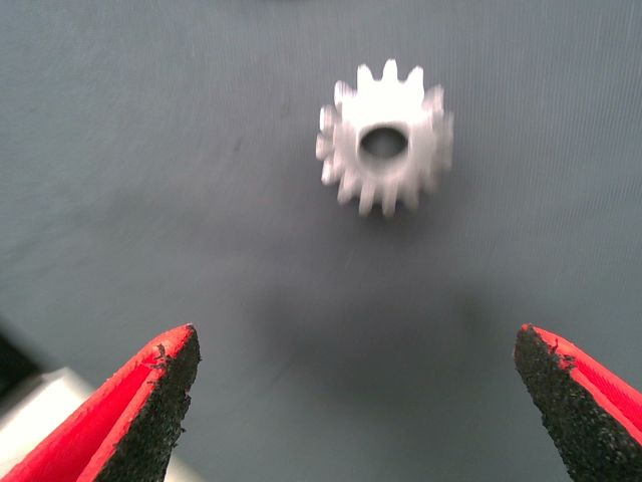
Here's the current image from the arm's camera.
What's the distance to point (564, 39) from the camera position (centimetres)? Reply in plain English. Along the camera's viewing axis, point (564, 39) is 12.1 cm out.
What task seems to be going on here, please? Probably picking up a gear
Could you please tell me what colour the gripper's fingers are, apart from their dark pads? Bright red
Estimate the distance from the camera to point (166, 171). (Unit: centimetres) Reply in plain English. The estimated depth of point (166, 171) from the camera is 15.1 cm.
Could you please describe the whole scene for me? A small metallic gear with a round hole through its centre rests on a dark grey surface. Two red gripper fingers with worn black pads reach in from the lower corners. Part of a blurry white and black object shows at the lower left.
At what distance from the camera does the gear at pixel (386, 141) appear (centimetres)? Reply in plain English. The camera's distance to the gear at pixel (386, 141) comes out to 12.4 cm.
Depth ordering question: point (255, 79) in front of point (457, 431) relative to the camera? Yes.
